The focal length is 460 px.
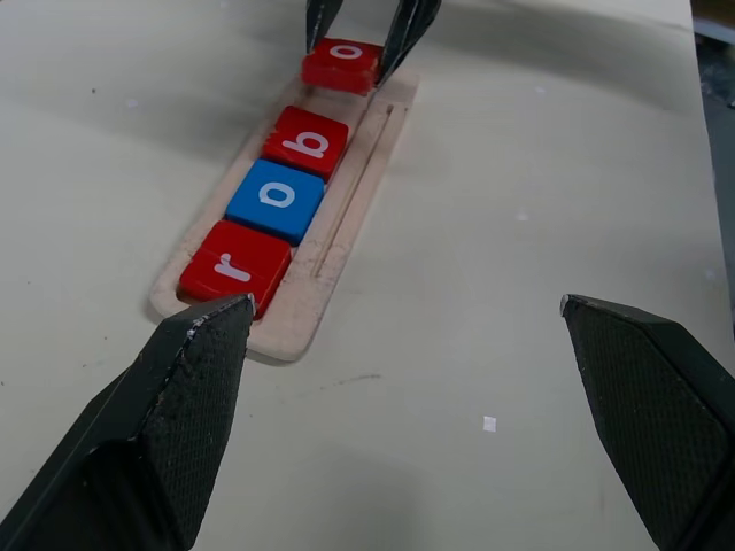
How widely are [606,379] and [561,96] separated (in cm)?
20.7

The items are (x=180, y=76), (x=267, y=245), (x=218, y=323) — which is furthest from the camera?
(x=180, y=76)

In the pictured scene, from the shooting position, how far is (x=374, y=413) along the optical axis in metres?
0.148

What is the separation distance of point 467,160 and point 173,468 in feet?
0.606

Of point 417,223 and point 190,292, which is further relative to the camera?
point 417,223

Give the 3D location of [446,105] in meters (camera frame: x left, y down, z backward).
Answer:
(-0.040, -0.088, -0.229)

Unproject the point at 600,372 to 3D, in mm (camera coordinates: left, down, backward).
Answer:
(-45, 19, -88)

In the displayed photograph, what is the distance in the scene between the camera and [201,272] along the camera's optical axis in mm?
157

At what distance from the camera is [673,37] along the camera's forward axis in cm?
29.3

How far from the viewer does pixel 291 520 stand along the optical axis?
0.127 m

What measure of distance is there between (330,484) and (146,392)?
8.7 centimetres

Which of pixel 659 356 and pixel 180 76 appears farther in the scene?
pixel 180 76

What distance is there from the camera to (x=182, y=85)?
214 millimetres

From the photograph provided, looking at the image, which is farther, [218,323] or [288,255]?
[288,255]

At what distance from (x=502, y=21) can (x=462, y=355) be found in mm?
221

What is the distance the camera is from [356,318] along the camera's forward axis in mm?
165

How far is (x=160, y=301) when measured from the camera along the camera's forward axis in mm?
155

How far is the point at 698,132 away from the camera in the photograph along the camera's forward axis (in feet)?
0.803

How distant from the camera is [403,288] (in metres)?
0.173

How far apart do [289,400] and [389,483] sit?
0.041m

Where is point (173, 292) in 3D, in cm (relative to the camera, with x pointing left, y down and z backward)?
(6.7, 0.5, -15.7)

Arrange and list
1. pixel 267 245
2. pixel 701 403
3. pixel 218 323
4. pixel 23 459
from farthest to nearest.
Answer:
pixel 267 245, pixel 23 459, pixel 218 323, pixel 701 403

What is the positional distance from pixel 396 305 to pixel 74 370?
0.109 m
